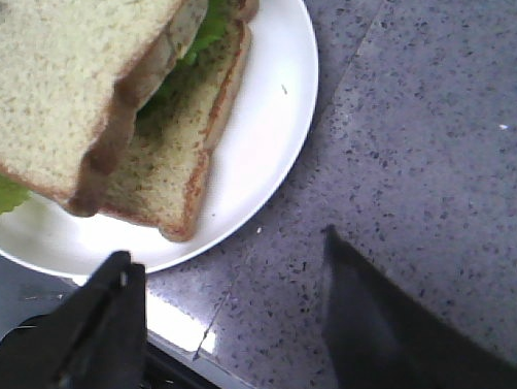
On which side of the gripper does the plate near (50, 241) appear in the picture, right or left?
left

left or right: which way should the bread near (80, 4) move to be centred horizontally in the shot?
right

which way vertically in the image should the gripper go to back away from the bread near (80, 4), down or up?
down

